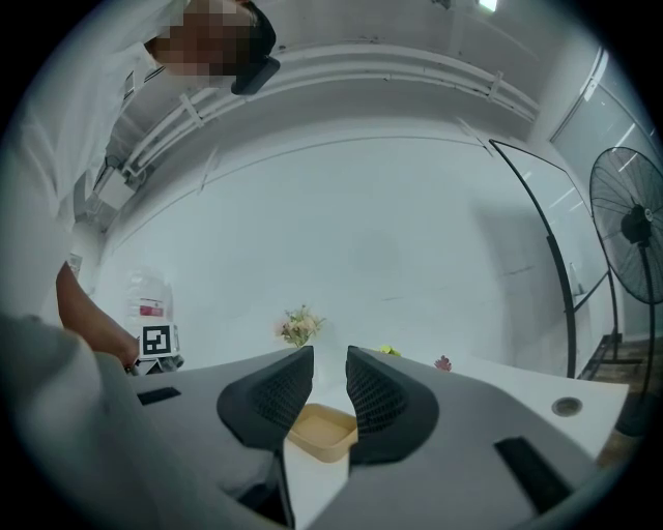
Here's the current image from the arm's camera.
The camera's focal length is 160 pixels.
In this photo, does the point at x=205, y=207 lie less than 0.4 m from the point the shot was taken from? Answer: No.
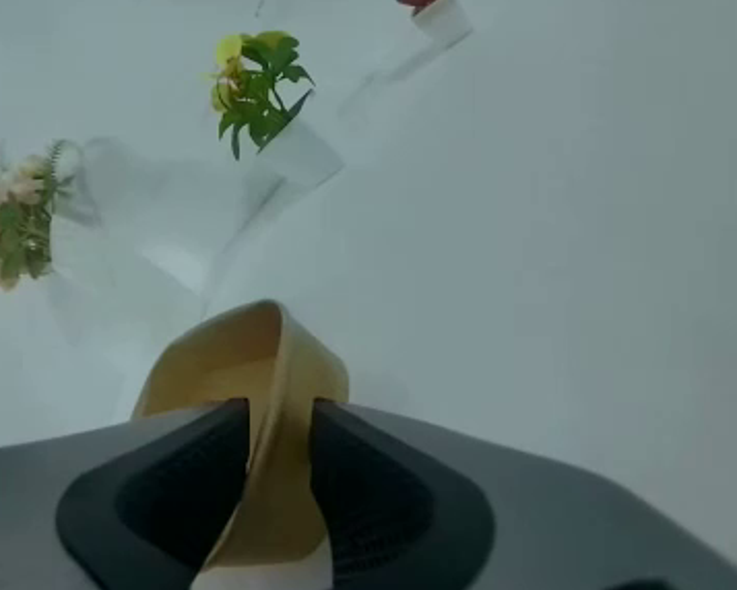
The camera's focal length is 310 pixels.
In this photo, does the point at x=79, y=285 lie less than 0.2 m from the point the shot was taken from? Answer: No.
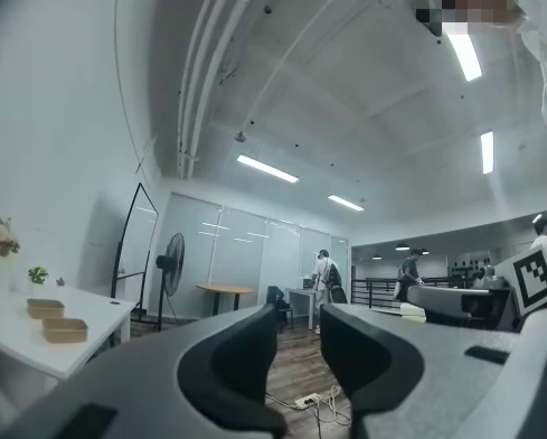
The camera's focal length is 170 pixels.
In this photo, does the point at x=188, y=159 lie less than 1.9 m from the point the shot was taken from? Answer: No.
